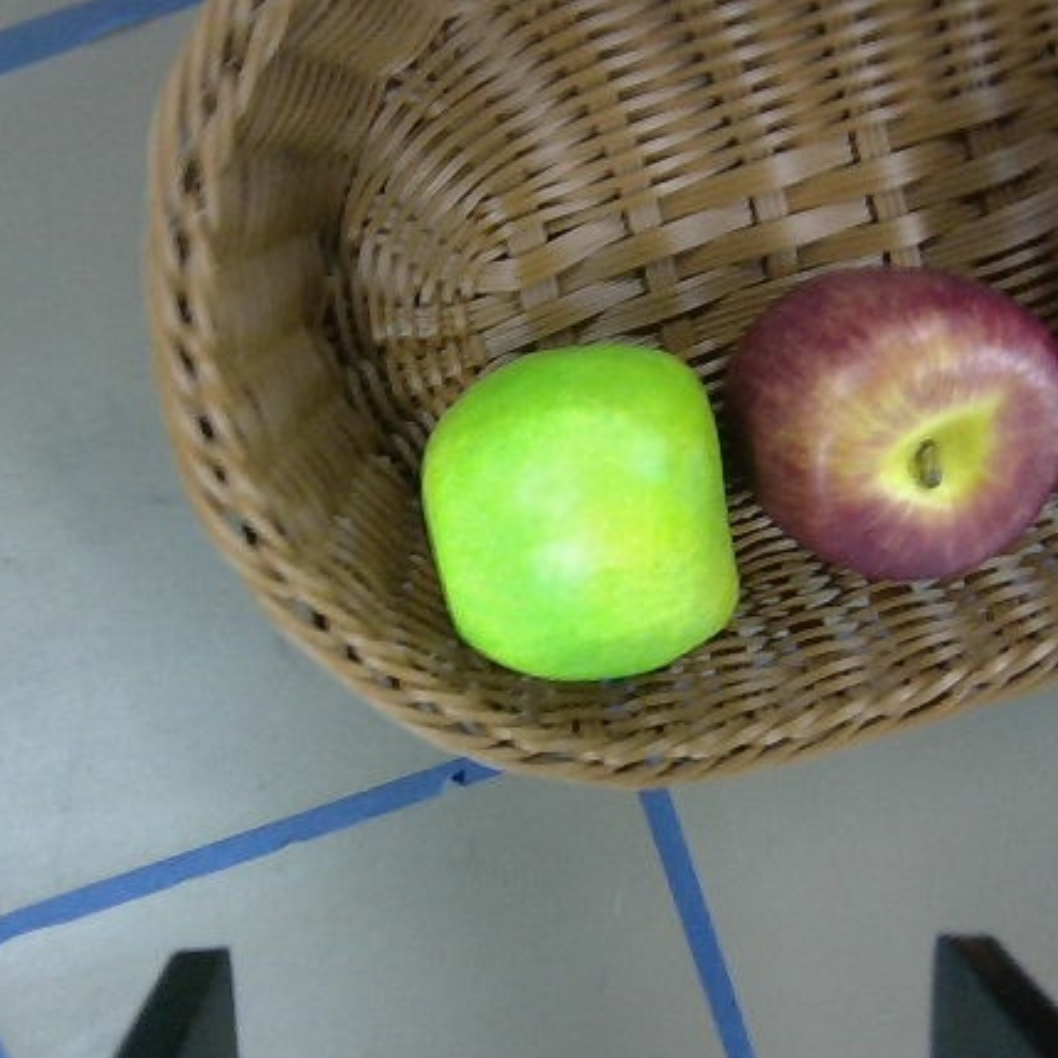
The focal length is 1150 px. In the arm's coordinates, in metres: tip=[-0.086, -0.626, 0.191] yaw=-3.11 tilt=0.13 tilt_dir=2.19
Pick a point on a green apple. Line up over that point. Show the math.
Green apple: at (625, 553)
Spot straight below the gripper: (501, 670)
Offset right in the picture ≈ 0.028 m
Offset up in the picture ≈ 0.033 m
Picture right, in the arm's axes = (cos(yaw), sin(yaw)) = (cos(-3.11), sin(-3.11)) = (-1.000, -0.032)
Picture up, in the arm's axes = (-sin(yaw), cos(yaw)) = (0.032, -1.000)
Move = offset right × picture right + offset up × picture up = 0.028 × (-1.000, -0.032) + 0.033 × (0.032, -1.000) = (-0.027, -0.034) m
New position = tip + move = (-0.086, -0.626) + (-0.027, -0.034) = (-0.113, -0.660) m
Distance to move = √((-0.027)² + (-0.034)²) = 0.043 m
Lined up before the move (within 0.02 m)? 0.043 ≥ 0.02, so no
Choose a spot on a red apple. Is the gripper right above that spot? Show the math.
Red apple: at (898, 398)
Spot straight below the gripper: (501, 670)
Offset right in the picture ≈ 0.093 m
Offset up in the picture ≈ 0.067 m
Picture right, in the arm's axes = (cos(yaw), sin(yaw)) = (cos(-3.11), sin(-3.11)) = (-1.000, -0.032)
Picture up, in the arm's axes = (-sin(yaw), cos(yaw)) = (0.032, -1.000)
Move = offset right × picture right + offset up × picture up = 0.093 × (-1.000, -0.032) + 0.067 × (0.032, -1.000) = (-0.091, -0.070) m
New position = tip + move = (-0.086, -0.626) + (-0.091, -0.070) = (-0.177, -0.696) m
Distance to move = √((-0.091)² + (-0.070)²) = 0.115 m
Lined up (within 0.02 m)? 0.115 ≥ 0.02, so no
